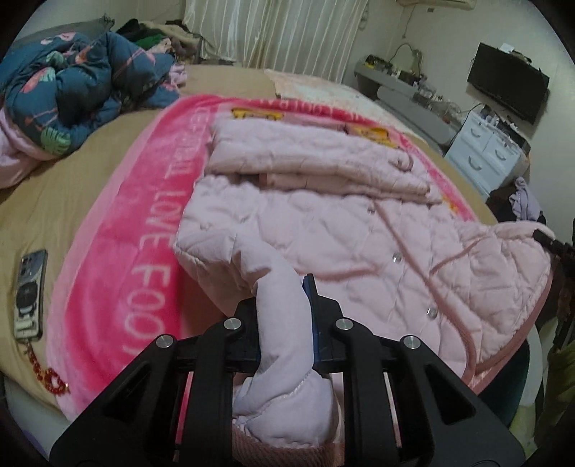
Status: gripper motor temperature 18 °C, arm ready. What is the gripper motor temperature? The gripper motor temperature is 18 °C.
So how far away from us is the pink blanket at pixel x=118, y=259 in this picture, in cm? Reply in plain English. The pink blanket at pixel x=118, y=259 sits 22.2 cm from the camera.
Estimate the distance from the camera to the surface at x=145, y=158. (in cm) Reply in plain English. Looking through the camera, the surface at x=145, y=158 is about 38.5 cm away.
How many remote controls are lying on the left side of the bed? One remote control
The pale pink quilted jacket at pixel x=323, y=223 closer than 20 cm to the lens? no
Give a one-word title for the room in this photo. Bedroom
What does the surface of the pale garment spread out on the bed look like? It is puffy and quilted, with lines of stitching across it.
